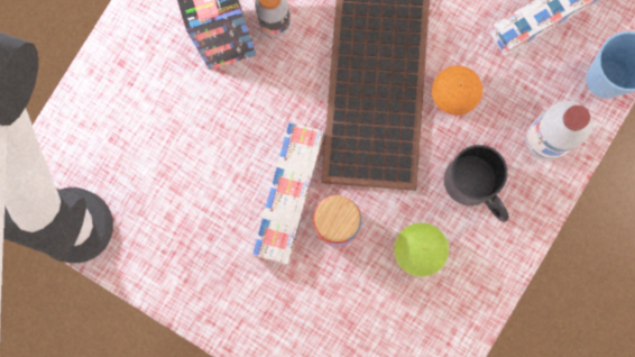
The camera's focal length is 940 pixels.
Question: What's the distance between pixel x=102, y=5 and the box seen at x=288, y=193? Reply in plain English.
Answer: ~4.0 feet

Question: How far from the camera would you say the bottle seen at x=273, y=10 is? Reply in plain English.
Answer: Depth: 4.0 feet.

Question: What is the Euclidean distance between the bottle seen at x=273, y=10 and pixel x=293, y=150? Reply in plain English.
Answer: Roughly 0.6 feet.

